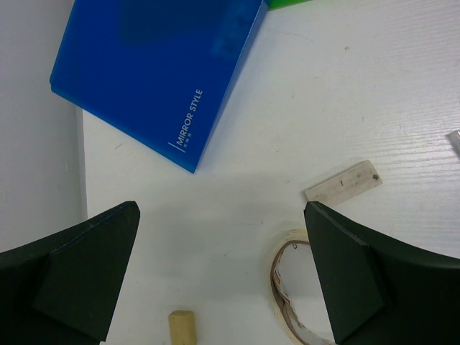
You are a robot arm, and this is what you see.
### Suppose something hits the blue folder on the side opposite the beige tape roll. Does the blue folder move right or left in the image?
right

### From the camera's view, does putting your hand on the left side of the beige tape roll and pushing move the beige tape roll toward the blue folder?
no

### Sorting the beige tape roll and the blue folder by pixel row counted from the top, largest first, which ends up first in the list: the beige tape roll or the blue folder?
the beige tape roll

